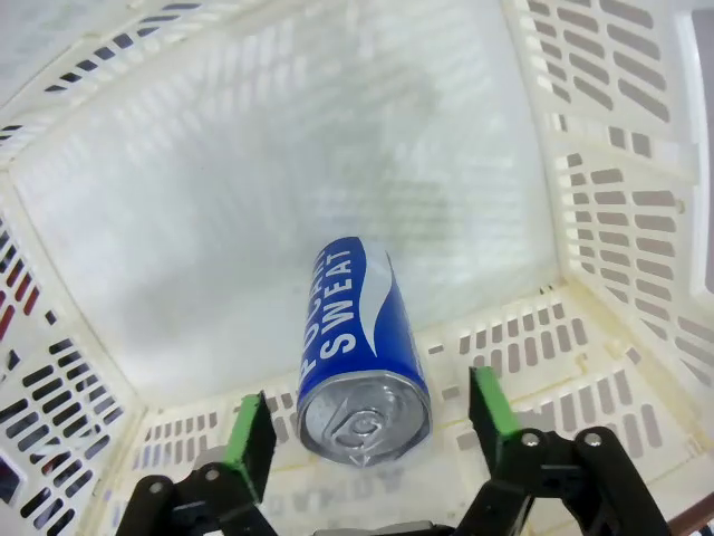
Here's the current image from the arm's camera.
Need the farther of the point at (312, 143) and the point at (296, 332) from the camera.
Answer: That would be the point at (296, 332).
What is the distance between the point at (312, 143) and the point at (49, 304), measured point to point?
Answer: About 9 inches apart.
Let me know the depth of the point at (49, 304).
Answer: I'd estimate 9 inches.
